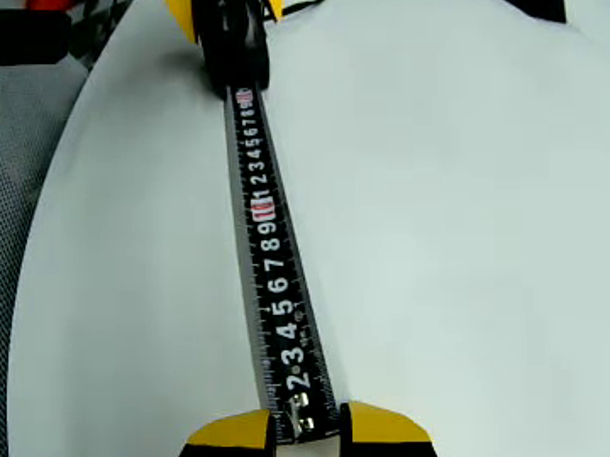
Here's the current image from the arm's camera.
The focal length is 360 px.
Q: Quick one: depth of the tape measure at pixel 288,351 in cm? Round it. Digits only.
A: 13
Q: Verify: width of the tape measure at pixel 288,351 > 6 centimeters?
A: No.
